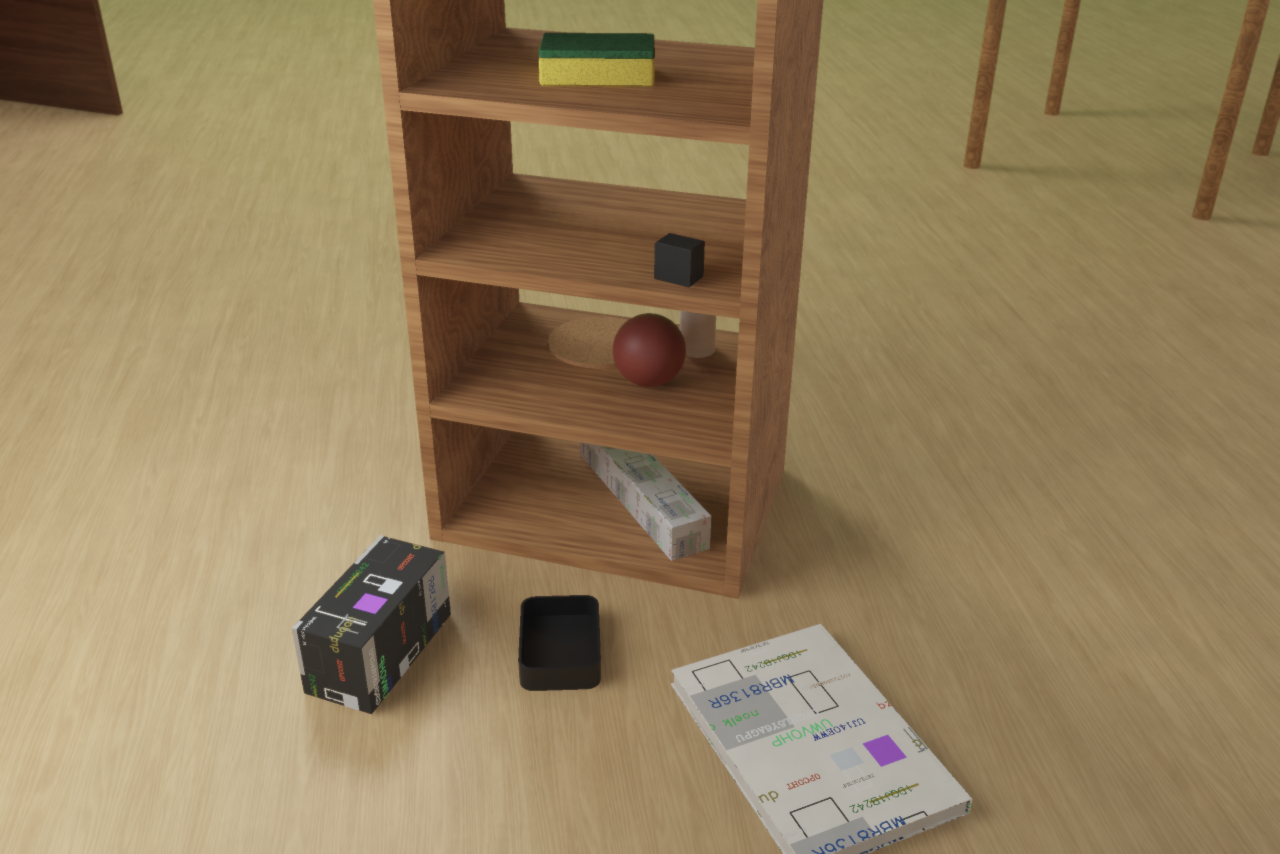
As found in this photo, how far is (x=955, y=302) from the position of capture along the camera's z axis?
5.273ft

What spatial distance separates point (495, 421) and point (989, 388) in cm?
64.3

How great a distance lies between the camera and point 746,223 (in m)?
0.896

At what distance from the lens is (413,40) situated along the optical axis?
934mm

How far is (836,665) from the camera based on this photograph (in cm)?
98.5

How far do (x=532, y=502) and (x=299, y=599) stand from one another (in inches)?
9.44

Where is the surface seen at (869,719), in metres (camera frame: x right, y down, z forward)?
(0.178, 0.227, 0.934)

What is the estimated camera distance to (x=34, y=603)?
106.9 centimetres

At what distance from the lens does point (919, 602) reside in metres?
1.079

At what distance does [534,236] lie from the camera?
1.041 meters

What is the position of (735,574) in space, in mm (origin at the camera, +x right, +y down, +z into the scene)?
(85, 131, 1068)

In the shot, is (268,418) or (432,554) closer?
(432,554)

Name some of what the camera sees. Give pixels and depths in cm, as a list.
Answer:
- box (372,623): 94.2 cm
- block (679,259): 94.6 cm

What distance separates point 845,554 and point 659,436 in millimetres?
238

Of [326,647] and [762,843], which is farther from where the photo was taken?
[326,647]

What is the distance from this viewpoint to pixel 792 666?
984 mm

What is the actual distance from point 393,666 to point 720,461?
0.317 m

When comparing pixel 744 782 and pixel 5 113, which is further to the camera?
pixel 5 113
